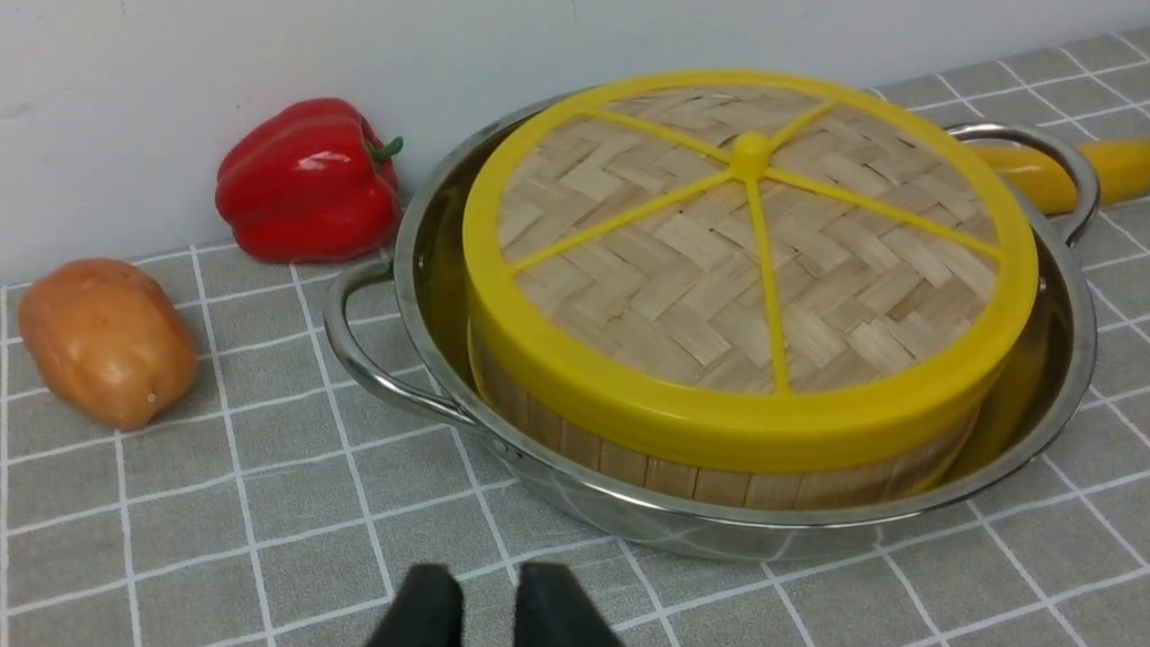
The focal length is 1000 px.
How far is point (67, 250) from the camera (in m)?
0.516
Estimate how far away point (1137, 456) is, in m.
0.417
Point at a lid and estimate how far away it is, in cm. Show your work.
Position in the image: (752, 248)
Edge pixels: (468, 271), (1037, 271)
Apparent size = 1037 − 468 = 569 px
Physical size ≈ 20.2 cm
Distance = focal length × physical size / apparent size = 1000 × 20.2 / 569 = 35.5 cm
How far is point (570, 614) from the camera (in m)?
0.100
